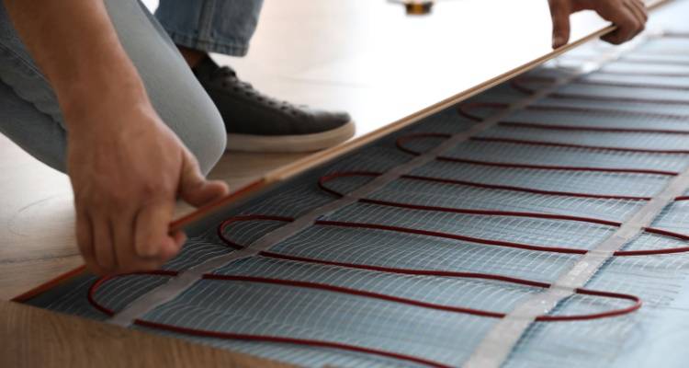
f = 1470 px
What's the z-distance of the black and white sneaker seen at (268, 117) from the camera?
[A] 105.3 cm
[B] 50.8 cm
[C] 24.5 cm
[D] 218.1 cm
D
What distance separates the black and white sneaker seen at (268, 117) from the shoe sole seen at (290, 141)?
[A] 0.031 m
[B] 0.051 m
B
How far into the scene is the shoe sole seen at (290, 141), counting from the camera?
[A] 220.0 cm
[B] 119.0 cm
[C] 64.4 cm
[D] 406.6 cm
A
